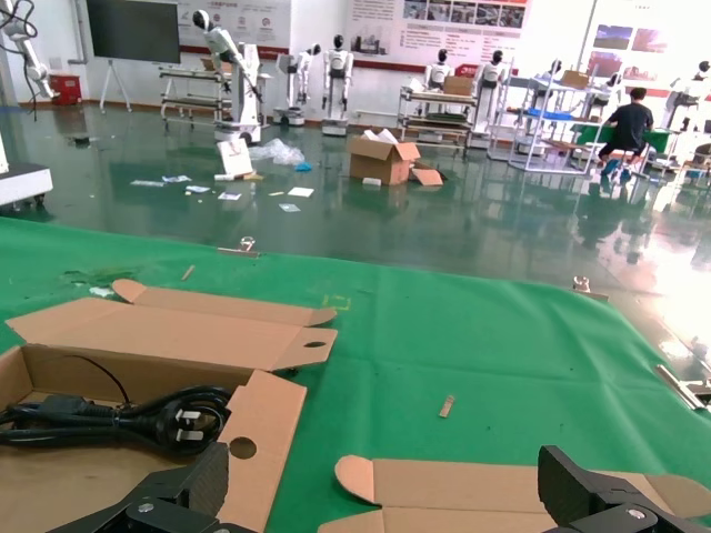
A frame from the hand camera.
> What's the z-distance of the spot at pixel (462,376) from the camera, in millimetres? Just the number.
495
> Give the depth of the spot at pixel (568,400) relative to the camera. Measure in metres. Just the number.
0.470
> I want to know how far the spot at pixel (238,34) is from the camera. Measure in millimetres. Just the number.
5644
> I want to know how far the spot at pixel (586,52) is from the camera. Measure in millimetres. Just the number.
5048
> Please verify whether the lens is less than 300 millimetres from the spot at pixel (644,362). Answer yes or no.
no
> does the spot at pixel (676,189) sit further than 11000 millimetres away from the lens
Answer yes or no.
no
